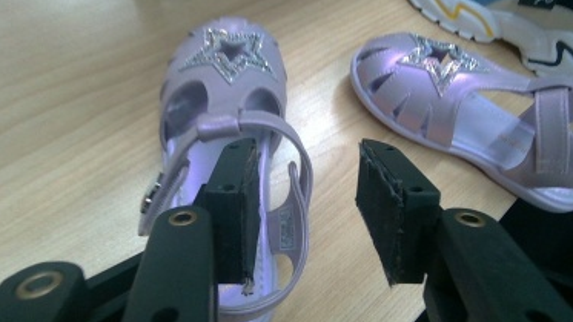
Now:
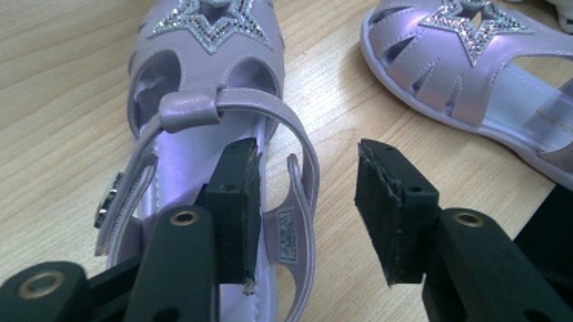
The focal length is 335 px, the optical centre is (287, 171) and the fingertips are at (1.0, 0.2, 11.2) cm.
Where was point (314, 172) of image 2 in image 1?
[309, 176]
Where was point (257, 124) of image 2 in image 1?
[263, 140]
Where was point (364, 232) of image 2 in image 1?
[351, 233]
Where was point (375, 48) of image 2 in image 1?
[362, 80]
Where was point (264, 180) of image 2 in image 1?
[267, 185]
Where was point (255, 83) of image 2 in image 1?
[263, 107]
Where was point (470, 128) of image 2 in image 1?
[442, 148]
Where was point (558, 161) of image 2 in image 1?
[516, 177]
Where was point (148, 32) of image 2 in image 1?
[178, 66]
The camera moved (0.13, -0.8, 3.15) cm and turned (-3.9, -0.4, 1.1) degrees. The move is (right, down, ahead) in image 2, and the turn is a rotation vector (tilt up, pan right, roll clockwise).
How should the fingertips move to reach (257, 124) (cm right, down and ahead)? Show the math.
Match in image 1: (263, 140)
Lens distortion: small
With the camera's turn undone = (263, 140) rotated by (3.9, 0.4, -1.1) degrees = (264, 117)
Shift in x = 264 - 257 = 7 px, too small to triangulate
Depth ~ 14.8 cm
Right of the camera = (x - centre x) * depth / focal length = (257 - 287) * 14.8 / 335 = -1.3 cm
Down from the camera = (y - centre y) * depth / focal length = (124 - 171) * 14.8 / 335 = -2.1 cm
Offset = (right, down, depth) - fingertips = (-1.3, -2.1, 14.8) - (1.0, 0.2, 11.2) = (-2.3, -2.3, 3.6) cm
Between the fingers? no
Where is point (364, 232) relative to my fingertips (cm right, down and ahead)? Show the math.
Match in image 1: (351, 233)
Lens distortion: small
With the camera's turn undone = (351, 233) rotated by (3.9, 0.4, -1.1) degrees = (354, 208)
Shift in y = 208 - 232 = -24 px
Pixels from centre = 208 - 171 = 37 px
Depth = (focal length * move down - pixels from centre * move ahead) / shift = (335 * (-0.8) - 37 * 3.15) / (-24) = (-268 - 116.55) / (-24) = -384.55 / (-24) = 16.0 cm
Right of the camera = (x - centre x) * depth / focal length = (364 - 287) * 16.0 / 335 = 3.7 cm
Down from the camera = (y - centre y) * depth / focal length = (232 - 171) * 16.0 / 335 = 2.9 cm
Offset = (right, down, depth) - fingertips = (3.7, 2.9, 16.0) - (1.0, 0.2, 11.2) = (2.7, 2.7, 4.8) cm
Between the fingers? no
